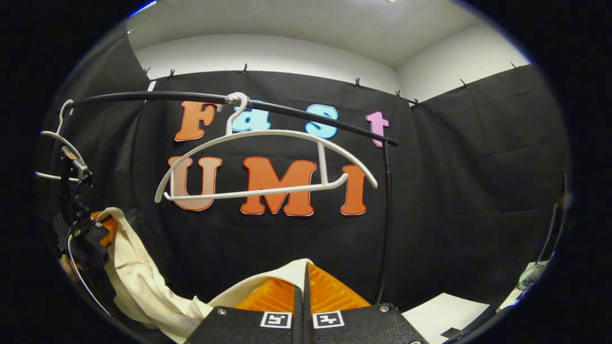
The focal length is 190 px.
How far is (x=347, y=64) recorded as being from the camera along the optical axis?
6.130 feet

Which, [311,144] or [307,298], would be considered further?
[311,144]

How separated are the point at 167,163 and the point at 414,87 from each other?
2773 mm

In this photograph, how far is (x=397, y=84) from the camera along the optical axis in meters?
2.163

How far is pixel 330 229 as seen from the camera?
3.023 ft

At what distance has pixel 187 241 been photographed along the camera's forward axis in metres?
0.747

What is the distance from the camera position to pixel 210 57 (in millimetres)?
1269

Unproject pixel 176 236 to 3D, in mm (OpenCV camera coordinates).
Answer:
(-697, 388, 733)

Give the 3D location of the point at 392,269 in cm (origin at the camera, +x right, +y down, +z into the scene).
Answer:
(60.0, 74.9, 96.3)

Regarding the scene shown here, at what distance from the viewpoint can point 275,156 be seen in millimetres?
975

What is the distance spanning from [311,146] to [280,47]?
1.569 m

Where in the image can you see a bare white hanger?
(268,167)

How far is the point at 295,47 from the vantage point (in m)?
1.627

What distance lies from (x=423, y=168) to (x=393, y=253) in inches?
29.84

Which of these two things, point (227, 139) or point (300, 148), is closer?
point (227, 139)

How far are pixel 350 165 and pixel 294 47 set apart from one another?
1.745 metres

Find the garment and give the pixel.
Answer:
(135, 277)

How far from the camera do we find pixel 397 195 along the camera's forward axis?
43.43 inches

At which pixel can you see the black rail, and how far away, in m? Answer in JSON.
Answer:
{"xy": [287, 110], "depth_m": 0.340}

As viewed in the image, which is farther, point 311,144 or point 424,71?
point 424,71
